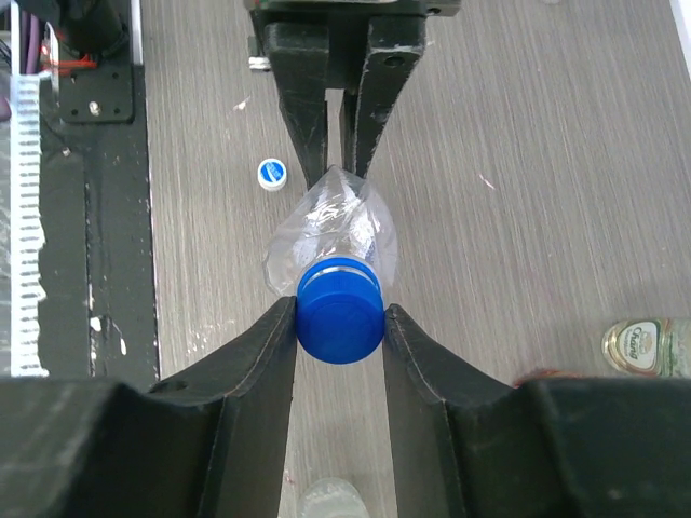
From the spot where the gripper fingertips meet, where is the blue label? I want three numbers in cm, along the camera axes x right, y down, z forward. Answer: [-7.5, -11.0, 29.1]
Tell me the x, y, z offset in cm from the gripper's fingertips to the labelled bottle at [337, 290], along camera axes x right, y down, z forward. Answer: [0.0, -0.8, -1.7]
